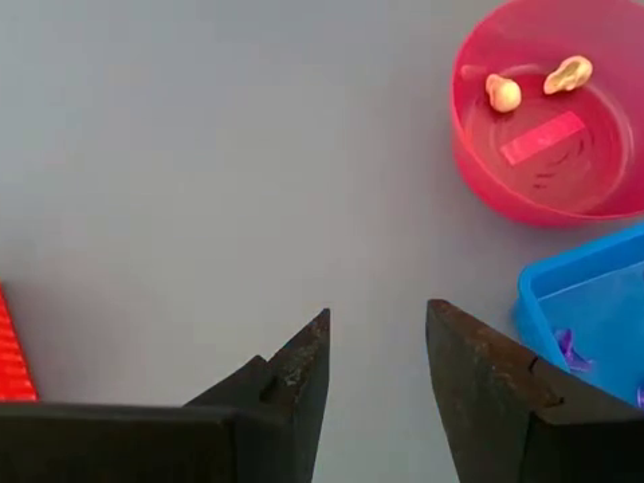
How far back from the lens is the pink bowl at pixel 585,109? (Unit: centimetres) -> It's roughly 23.8 centimetres from the lens.
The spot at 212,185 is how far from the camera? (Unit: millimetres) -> 242 millimetres, roughly.
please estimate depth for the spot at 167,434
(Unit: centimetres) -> I'd estimate 3.5 centimetres.
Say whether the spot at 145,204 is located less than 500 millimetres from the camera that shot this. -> yes
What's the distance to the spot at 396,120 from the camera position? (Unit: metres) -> About 0.246 metres from the camera.
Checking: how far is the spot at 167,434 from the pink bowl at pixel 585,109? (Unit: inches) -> Estimated: 10.7 inches.
